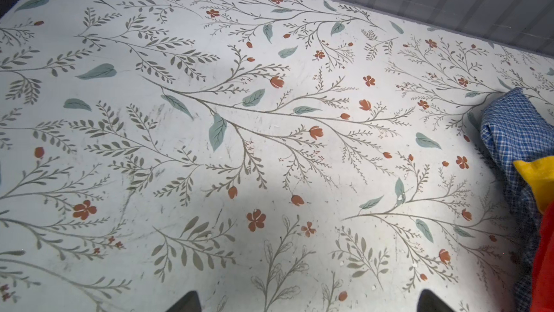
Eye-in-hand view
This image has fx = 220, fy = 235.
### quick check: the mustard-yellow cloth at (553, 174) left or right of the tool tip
right

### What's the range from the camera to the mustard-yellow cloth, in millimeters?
202

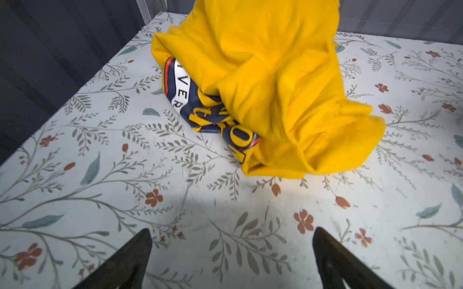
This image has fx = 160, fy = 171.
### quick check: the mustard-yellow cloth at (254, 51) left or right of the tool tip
right

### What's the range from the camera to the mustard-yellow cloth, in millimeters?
148

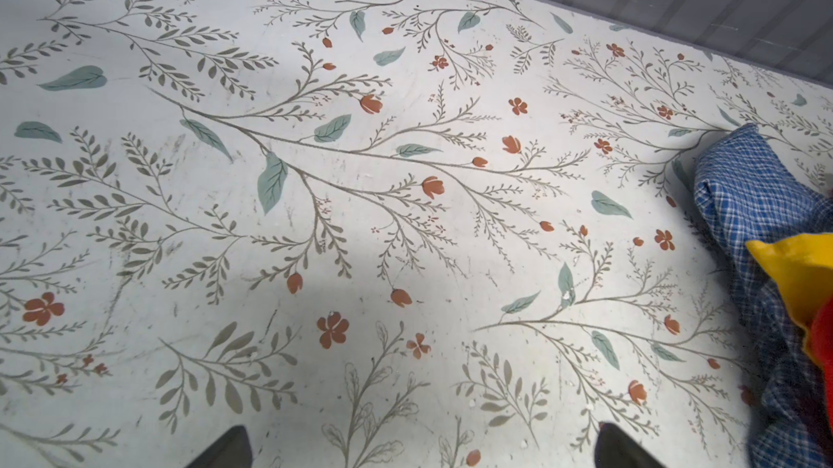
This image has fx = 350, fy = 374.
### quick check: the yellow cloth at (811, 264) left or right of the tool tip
right

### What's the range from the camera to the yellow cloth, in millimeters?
201

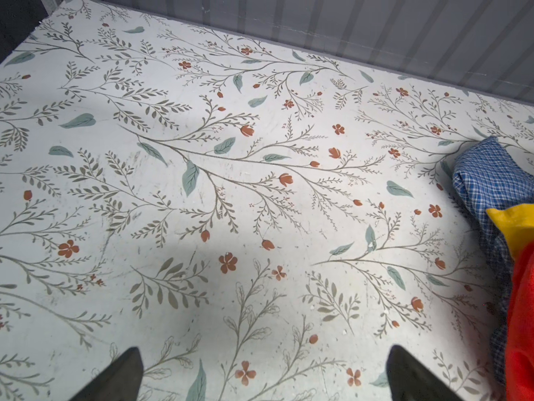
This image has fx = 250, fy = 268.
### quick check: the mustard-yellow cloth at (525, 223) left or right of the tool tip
right

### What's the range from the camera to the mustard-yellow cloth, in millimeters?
225

